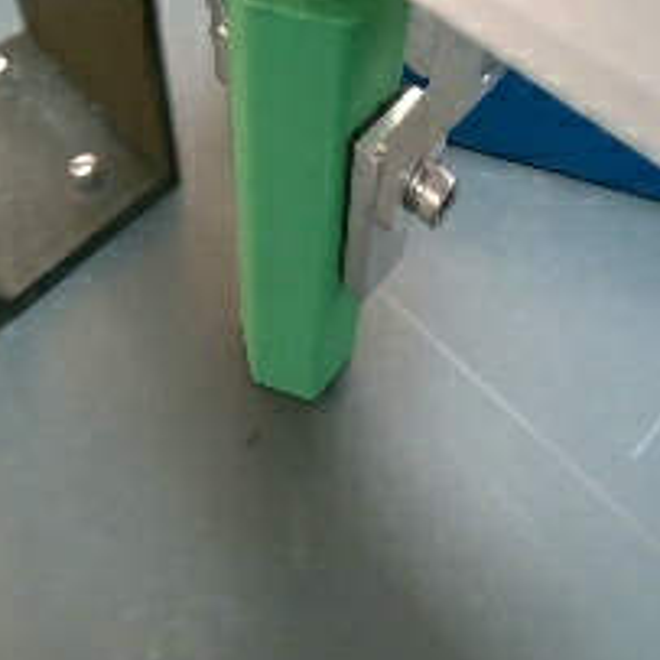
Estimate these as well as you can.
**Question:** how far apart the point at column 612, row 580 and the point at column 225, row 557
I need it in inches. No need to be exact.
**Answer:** 4 inches

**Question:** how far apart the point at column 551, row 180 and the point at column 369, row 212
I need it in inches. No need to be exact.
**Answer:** 6 inches

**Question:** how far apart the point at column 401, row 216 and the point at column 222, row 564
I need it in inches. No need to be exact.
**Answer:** 3 inches

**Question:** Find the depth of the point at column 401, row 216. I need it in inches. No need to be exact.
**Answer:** 5 inches

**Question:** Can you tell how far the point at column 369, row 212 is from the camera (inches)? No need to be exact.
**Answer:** 5 inches

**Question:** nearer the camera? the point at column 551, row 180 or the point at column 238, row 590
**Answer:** the point at column 238, row 590

